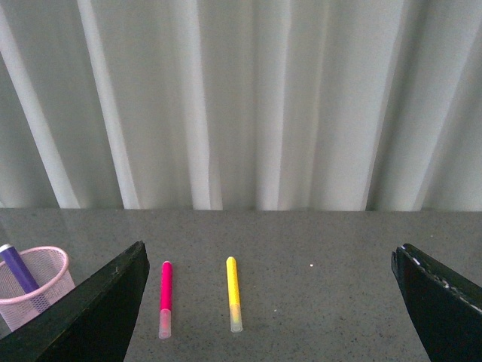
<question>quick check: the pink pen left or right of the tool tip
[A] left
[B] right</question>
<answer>A</answer>
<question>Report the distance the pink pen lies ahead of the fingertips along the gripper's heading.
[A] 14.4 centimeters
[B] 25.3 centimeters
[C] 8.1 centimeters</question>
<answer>B</answer>
